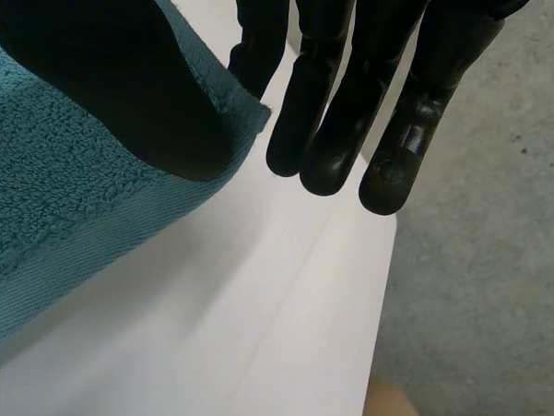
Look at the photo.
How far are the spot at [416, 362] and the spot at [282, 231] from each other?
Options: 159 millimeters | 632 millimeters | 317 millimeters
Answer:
632 millimeters
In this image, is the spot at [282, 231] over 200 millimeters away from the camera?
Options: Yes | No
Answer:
Yes
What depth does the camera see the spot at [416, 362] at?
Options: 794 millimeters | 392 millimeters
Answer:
794 millimeters
